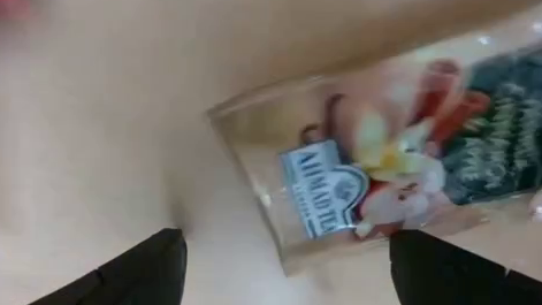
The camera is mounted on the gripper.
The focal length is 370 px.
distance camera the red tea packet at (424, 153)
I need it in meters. Its depth is about 0.09 m.
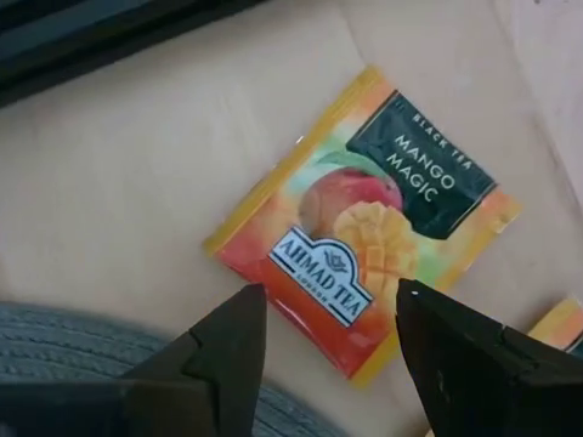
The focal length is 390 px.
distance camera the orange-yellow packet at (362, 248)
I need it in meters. Its depth is about 0.13 m.
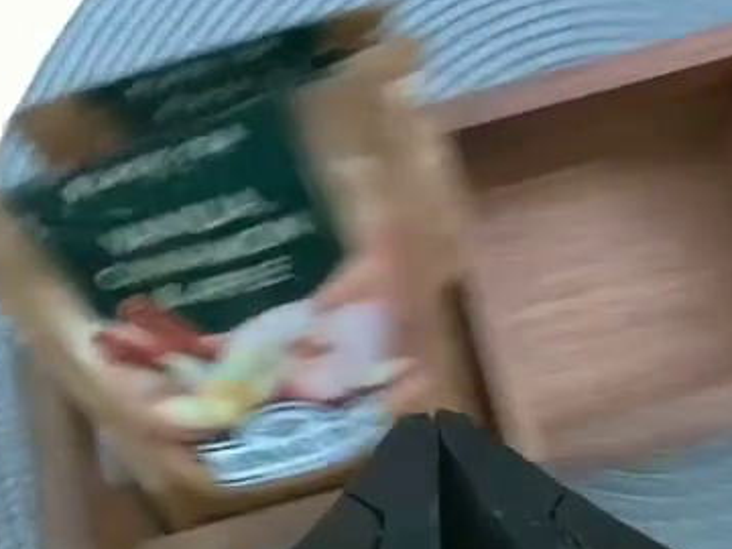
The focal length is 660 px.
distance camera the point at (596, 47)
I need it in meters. Its depth is about 0.20 m.
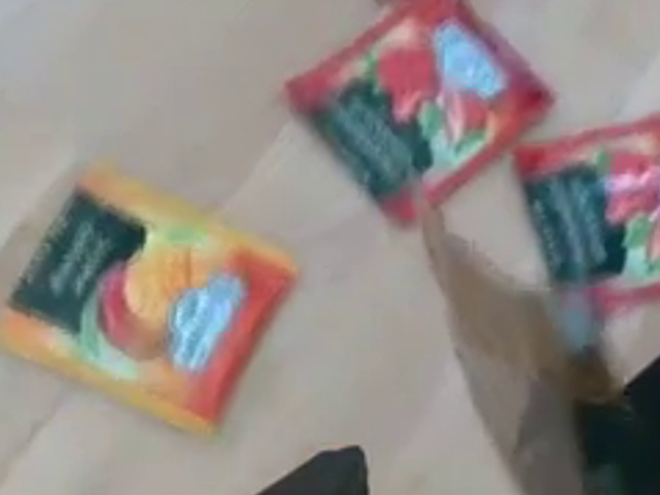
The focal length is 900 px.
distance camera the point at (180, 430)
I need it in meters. Its depth is about 0.28 m.
